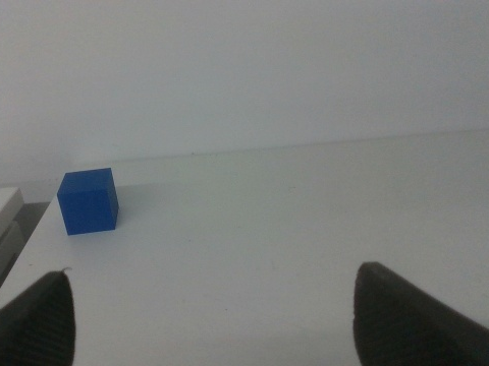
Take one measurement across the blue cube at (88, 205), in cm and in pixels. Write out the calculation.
True span ≈ 6.9 cm
Endpoints: (84, 170), (91, 231)
Span in the image = √((91 - 84)² + (231 - 170)²) = 61 px
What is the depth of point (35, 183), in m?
0.663
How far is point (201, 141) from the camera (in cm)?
63.4
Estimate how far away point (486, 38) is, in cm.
57.1
